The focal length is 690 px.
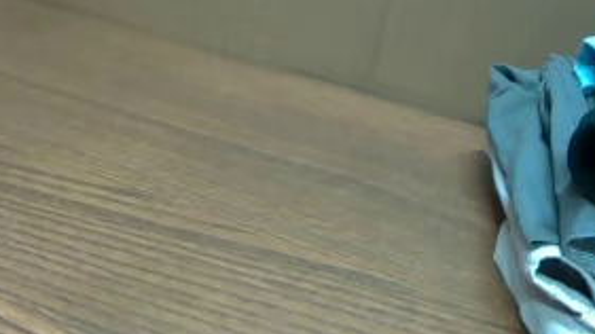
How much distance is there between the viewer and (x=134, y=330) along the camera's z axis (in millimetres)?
349

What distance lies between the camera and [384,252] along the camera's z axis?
0.44m

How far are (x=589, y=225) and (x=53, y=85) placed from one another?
1.355 ft

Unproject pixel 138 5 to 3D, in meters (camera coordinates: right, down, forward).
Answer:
(-0.161, -0.164, 0.679)

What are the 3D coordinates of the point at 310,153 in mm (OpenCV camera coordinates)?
(9, -12, 533)

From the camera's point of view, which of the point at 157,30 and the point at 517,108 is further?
the point at 157,30

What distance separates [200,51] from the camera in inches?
26.20

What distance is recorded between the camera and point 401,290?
0.41 metres

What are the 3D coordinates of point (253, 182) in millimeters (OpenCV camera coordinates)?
(-31, 10, 484)

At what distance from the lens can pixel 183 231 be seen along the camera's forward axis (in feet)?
1.39

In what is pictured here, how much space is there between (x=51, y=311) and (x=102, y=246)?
5.6cm

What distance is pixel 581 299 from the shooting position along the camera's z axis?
14.40 inches

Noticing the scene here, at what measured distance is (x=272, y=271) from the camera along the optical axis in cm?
40.7

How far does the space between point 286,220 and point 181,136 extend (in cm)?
12.1

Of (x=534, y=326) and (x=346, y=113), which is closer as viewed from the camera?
(x=534, y=326)

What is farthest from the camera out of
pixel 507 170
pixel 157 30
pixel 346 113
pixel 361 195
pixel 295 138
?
pixel 157 30

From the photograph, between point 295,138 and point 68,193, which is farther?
point 295,138

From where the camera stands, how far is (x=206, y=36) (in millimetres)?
675

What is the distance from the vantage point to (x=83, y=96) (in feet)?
1.79

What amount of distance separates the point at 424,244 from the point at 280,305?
0.393 feet

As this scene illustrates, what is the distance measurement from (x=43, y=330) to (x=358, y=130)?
0.32 metres

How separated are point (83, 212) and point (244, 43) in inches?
11.67

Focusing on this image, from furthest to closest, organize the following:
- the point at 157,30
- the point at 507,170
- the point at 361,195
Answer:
the point at 157,30, the point at 361,195, the point at 507,170
